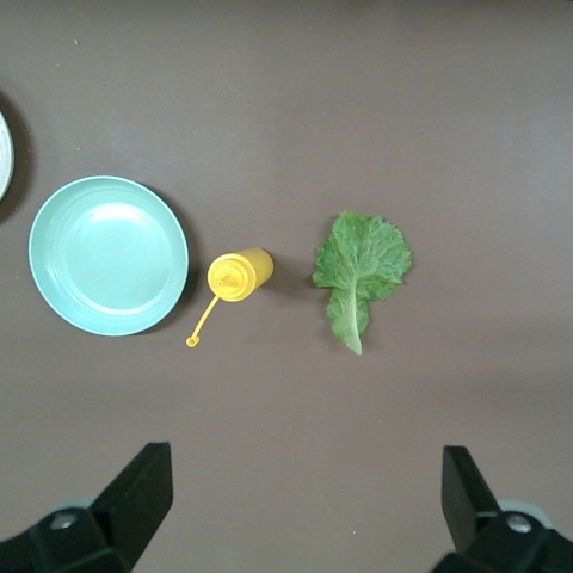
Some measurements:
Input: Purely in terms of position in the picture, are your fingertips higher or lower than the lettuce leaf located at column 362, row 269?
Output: lower
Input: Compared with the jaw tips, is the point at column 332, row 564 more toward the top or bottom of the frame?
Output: bottom
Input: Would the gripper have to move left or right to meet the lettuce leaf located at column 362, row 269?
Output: right
